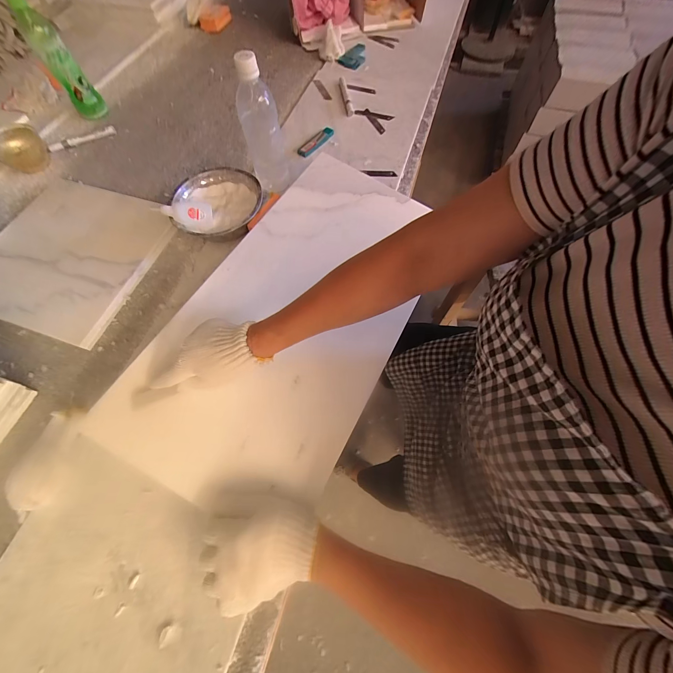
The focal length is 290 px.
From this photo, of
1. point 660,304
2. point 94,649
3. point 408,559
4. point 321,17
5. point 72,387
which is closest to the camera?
point 660,304

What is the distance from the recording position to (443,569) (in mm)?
935

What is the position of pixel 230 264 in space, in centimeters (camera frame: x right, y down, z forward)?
(-16.8, -11.3, 45.5)

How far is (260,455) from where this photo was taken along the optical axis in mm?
375

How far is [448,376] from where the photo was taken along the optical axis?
52.2 centimetres

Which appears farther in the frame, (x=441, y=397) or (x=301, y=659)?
(x=301, y=659)

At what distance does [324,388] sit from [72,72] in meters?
0.896

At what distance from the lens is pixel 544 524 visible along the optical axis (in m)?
0.188

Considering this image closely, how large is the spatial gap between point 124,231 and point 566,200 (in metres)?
0.657

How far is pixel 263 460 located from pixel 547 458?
30.8 centimetres

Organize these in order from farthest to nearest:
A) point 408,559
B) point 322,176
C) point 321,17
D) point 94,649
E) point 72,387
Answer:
point 408,559, point 321,17, point 322,176, point 72,387, point 94,649

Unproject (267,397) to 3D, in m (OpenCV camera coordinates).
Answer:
(-0.095, 0.084, 0.401)

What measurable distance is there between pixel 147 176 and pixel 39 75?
0.442 m

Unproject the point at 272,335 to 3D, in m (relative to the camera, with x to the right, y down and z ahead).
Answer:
(-0.073, -0.001, 0.333)

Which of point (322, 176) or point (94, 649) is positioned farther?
point (322, 176)

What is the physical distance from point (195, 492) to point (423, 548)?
95.8 centimetres

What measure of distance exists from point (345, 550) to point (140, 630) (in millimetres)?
245

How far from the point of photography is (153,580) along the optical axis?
0.336m

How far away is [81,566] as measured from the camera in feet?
1.125

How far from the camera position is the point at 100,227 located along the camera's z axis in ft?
1.790

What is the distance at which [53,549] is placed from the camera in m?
0.347

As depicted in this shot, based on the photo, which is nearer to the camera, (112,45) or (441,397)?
(441,397)

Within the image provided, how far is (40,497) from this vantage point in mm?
362
